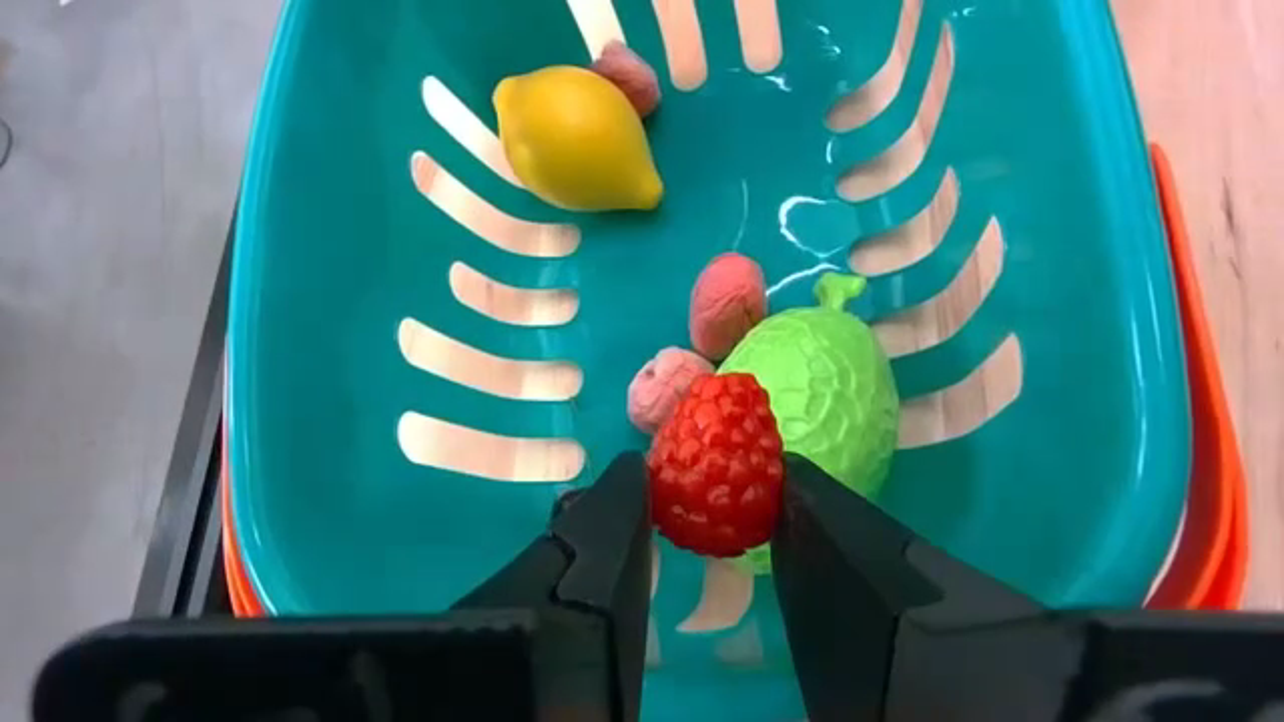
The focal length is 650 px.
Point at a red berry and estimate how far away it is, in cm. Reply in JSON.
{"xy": [715, 464], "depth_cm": 9.3}
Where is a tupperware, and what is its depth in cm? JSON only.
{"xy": [322, 319], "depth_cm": 14.0}
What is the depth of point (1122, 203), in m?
0.091
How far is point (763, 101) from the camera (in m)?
0.223
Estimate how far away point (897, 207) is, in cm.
19.2
